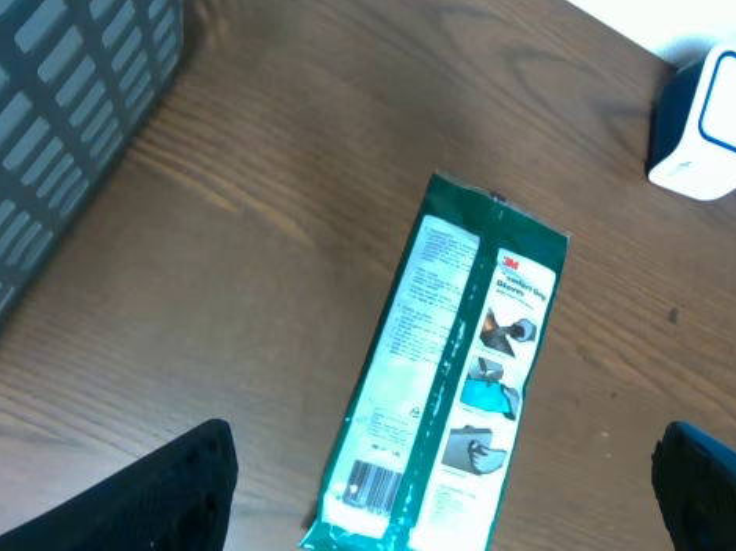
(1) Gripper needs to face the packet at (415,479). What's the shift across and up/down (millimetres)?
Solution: Left by 19 millimetres, down by 228 millimetres.
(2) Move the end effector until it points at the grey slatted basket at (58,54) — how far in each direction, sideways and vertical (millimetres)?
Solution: Left by 158 millimetres, up by 60 millimetres.
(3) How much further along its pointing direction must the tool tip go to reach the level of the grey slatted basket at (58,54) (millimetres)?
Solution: 155 millimetres.
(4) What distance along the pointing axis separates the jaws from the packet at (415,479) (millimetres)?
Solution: 194 millimetres.
